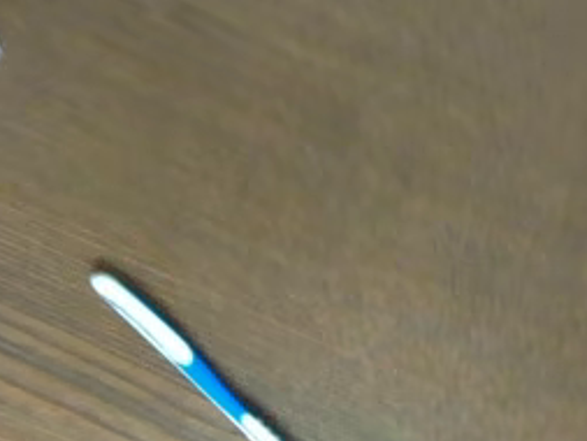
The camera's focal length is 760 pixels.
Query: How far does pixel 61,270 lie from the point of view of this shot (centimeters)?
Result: About 29.8 cm.
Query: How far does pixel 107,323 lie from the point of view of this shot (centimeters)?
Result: I'd estimate 29.8 cm.
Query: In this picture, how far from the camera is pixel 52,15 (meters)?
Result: Around 0.313 m.
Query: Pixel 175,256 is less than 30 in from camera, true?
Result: Yes.
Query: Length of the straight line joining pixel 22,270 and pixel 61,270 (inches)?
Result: They're about 0.6 in apart.
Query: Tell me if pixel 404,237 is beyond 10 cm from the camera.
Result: Yes.
